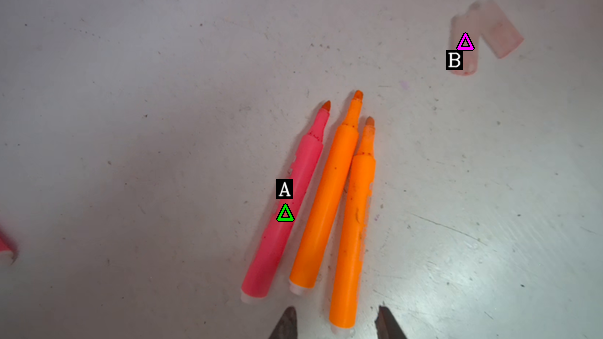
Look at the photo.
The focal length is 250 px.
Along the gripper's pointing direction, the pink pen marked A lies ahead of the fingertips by 6.1 centimetres.
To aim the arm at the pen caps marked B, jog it 9.4 centimetres to the right and 9.4 centimetres up.
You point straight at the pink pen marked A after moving 2.9 centimetres to the left and 0.9 centimetres up.
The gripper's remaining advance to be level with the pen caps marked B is 13.6 centimetres.
